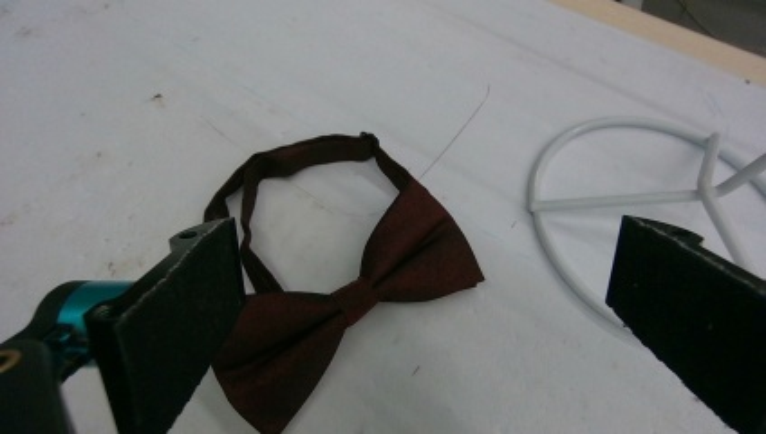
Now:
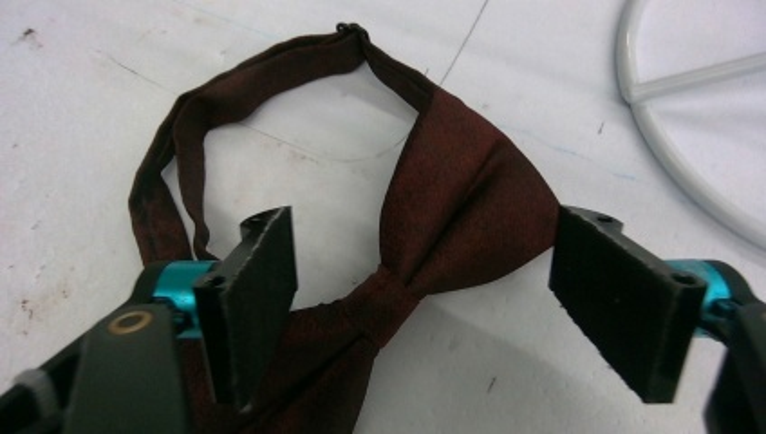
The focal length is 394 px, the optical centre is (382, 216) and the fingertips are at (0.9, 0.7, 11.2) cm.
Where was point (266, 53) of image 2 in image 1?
[313, 139]
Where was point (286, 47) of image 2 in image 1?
[327, 139]
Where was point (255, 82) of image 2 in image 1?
[302, 155]
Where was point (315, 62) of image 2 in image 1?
[341, 151]
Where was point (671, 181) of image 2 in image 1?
[550, 263]
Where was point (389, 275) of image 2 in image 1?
[364, 279]
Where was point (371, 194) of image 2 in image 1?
[361, 237]
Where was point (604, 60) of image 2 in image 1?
[522, 184]
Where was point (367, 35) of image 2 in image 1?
[378, 142]
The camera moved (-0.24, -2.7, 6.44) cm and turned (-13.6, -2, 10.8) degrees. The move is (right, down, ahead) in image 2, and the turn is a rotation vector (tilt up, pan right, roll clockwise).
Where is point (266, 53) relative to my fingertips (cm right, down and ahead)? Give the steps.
Same point in image 1: (313, 139)
Lens distortion: small
With the camera's turn undone = (313, 139) rotated by (13.6, 2, -10.8) degrees = (299, 51)
Shift in x = 299 - 266 = 33 px
Pixels from centre = 299 - 382 = -83 px
Depth = (focal length * move right - pixels from centre * move ahead) / shift = (394 * (-0.24) - (-83) * 6.44) / 33 = (-94.56 - (-534.52)) / 33 = 439.96 / 33 = 13.3 cm
Right of the camera = (x - centre x) * depth / focal length = (266 - 382) * 13.3 / 394 = -3.9 cm
Down from the camera = (y - centre y) * depth / focal length = (53 - 216) * 13.3 / 394 = -5.5 cm
Offset = (right, down, depth) - fingertips = (-3.9, -5.5, 13.3) - (0.9, 0.7, 11.2) = (-4.8, -6.2, 2.1) cm
Between the fingers? no
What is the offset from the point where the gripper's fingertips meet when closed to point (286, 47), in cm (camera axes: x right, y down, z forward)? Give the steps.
Same point in image 1: (327, 139)
Lens distortion: small
With the camera's turn undone = (327, 139) rotated by (13.6, 2, -10.8) degrees = (314, 48)
Shift in x = 314 - 286 = 28 px
Pixels from centre = 314 - 382 = -68 px
Depth = (focal length * move right - pixels from centre * move ahead) / shift = (394 * (-0.24) - (-68) * 6.44) / 28 = (-94.56 - (-437.92)) / 28 = 343.36 / 28 = 12.3 cm
Right of the camera = (x - centre x) * depth / focal length = (286 - 382) * 12.3 / 394 = -3.0 cm
Down from the camera = (y - centre y) * depth / focal length = (47 - 216) * 12.3 / 394 = -5.3 cm
Offset = (right, down, depth) - fingertips = (-3.0, -5.3, 12.3) - (0.9, 0.7, 11.2) = (-3.9, -6.0, 1.1) cm
Between the fingers? no
